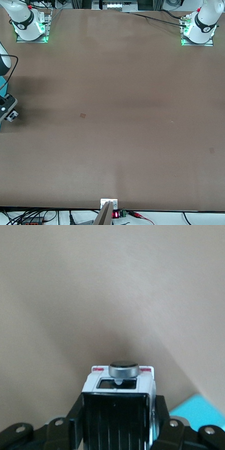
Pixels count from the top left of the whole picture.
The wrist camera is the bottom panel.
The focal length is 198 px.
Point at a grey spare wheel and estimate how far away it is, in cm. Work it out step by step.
Location: (124, 369)
Edges: (108, 369), (139, 369)
Size in the image = 139 - 108 = 31 px
Real size: about 2.3 cm
Distance = focal length * real size / size in the image = 198 * 2.3 / 31 = 14.7 cm
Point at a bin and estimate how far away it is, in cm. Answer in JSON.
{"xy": [211, 415], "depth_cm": 24.6}
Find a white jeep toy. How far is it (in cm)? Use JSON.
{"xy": [118, 407], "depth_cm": 12.3}
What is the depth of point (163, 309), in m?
0.284
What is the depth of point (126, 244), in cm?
27.0
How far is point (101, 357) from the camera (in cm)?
29.1
